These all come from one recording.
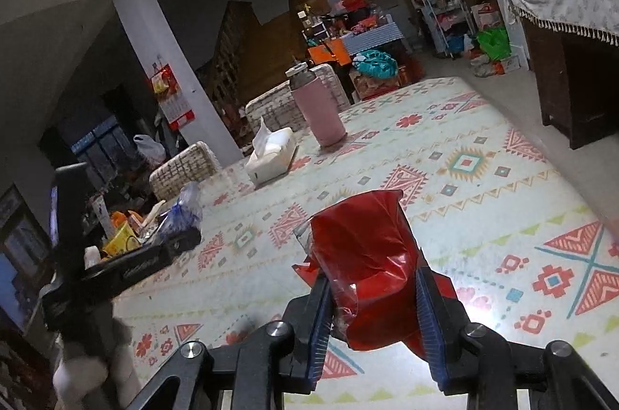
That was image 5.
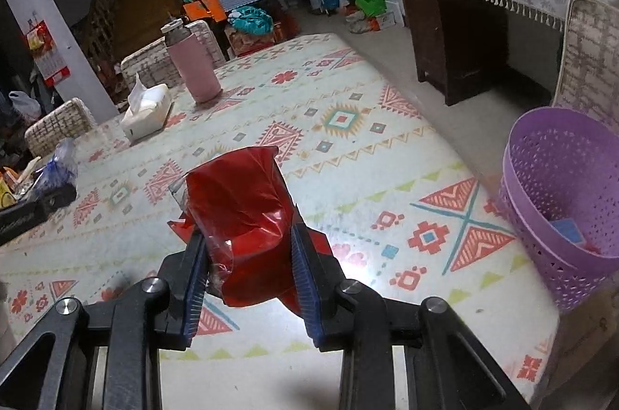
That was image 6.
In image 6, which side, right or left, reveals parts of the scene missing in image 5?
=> Right.
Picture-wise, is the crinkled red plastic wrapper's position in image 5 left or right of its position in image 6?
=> Right.
